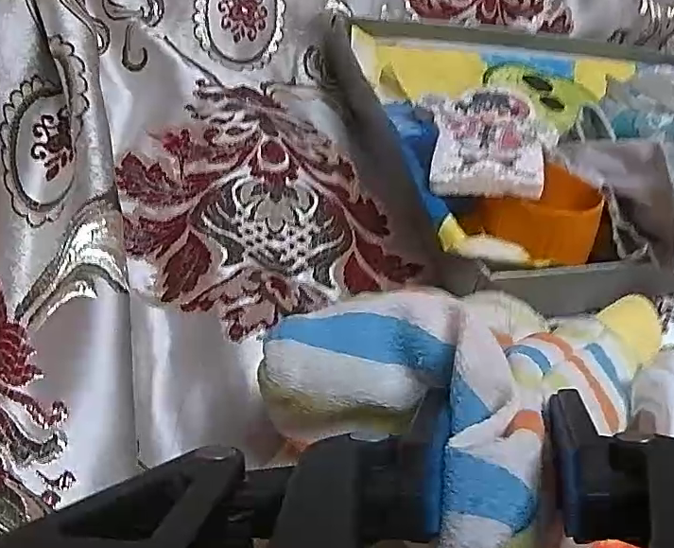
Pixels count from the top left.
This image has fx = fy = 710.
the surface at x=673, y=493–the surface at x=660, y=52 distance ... 595 mm
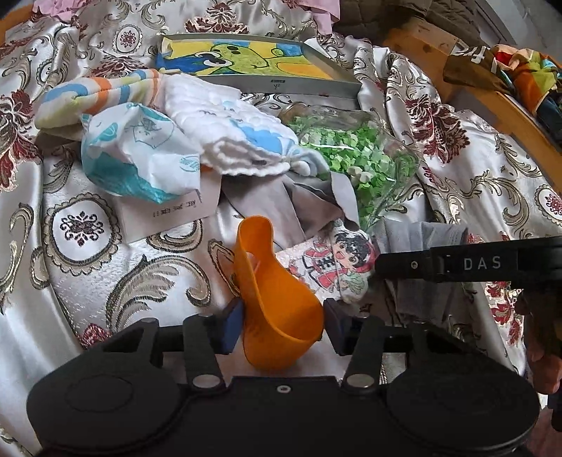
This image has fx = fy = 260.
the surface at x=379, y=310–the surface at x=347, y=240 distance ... 65 mm
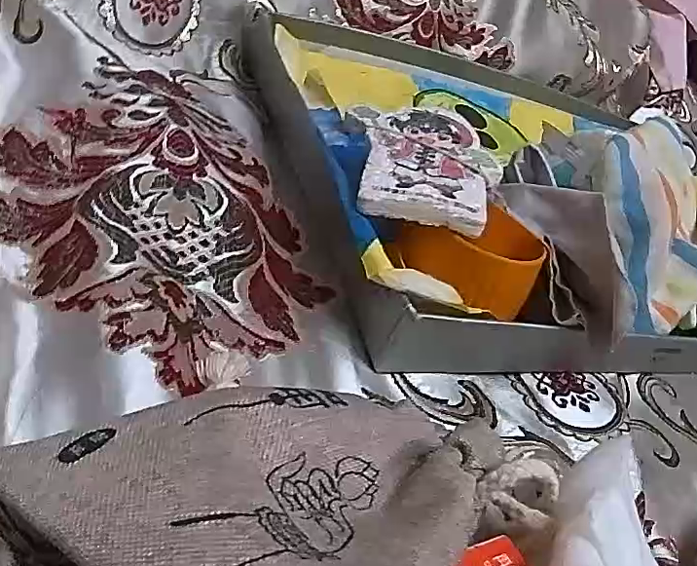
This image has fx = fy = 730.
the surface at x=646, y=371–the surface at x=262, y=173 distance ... 227 mm
